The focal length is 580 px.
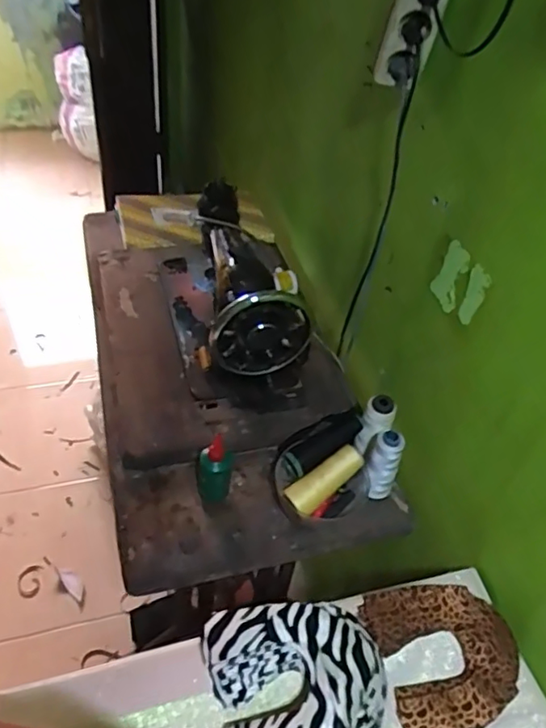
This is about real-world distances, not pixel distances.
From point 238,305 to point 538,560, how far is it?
447mm

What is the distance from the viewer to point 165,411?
857 millimetres

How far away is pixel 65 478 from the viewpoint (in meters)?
1.645

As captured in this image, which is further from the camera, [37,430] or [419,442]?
[37,430]

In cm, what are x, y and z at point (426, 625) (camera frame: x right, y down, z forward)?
(17.4, 29.8, 66.3)

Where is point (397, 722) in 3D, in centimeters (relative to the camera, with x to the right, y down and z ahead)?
(13.0, 37.5, 60.8)

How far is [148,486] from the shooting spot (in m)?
0.788

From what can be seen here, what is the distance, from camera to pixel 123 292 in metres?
1.054

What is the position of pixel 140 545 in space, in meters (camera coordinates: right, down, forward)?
(-0.166, 0.228, 0.733)

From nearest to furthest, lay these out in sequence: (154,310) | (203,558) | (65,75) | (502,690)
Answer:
(502,690), (203,558), (154,310), (65,75)

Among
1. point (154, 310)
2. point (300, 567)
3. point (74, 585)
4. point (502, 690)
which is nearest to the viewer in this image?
point (502, 690)

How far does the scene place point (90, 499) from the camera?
5.277 ft

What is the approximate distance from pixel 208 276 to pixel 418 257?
1.384 feet

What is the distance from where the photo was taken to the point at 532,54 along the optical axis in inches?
22.01

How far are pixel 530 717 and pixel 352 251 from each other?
0.766 m

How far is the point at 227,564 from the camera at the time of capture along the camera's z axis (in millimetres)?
733

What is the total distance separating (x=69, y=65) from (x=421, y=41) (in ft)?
7.068

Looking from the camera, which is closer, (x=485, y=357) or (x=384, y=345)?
(x=485, y=357)

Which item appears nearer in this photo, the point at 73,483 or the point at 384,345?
the point at 384,345

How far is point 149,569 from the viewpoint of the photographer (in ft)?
2.350

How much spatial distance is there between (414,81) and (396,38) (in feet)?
0.169

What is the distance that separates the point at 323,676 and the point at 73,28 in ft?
7.732

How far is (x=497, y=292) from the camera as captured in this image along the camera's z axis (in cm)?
65.6
